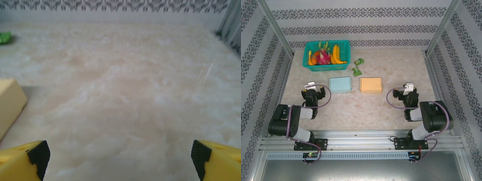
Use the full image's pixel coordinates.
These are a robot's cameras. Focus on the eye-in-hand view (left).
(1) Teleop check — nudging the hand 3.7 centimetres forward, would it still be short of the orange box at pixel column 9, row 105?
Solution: Yes
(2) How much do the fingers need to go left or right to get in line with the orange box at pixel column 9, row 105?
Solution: For the orange box at pixel column 9, row 105: 13.6 centimetres to the left.
